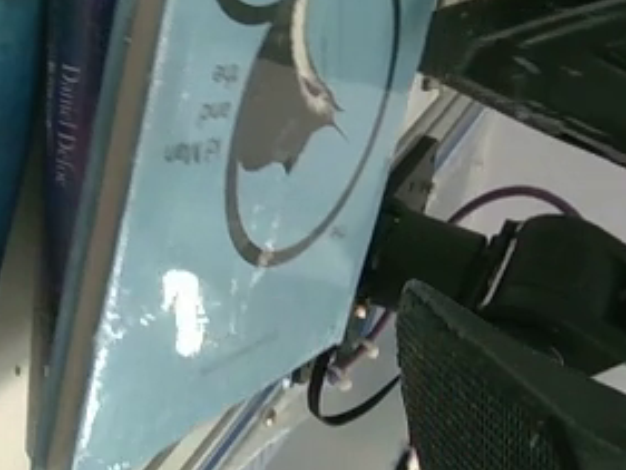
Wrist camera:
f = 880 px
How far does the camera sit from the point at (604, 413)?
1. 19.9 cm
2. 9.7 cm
2. 9.7 cm
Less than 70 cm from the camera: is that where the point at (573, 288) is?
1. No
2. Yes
2. Yes
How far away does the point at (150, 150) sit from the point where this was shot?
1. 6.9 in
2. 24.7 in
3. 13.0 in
1. 6.9 in
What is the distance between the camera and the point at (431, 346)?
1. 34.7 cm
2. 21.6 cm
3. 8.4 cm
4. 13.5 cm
4. 13.5 cm
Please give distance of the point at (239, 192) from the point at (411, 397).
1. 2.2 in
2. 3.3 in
2. 3.3 in
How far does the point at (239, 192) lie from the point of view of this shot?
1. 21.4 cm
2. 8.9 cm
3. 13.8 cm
1. 21.4 cm
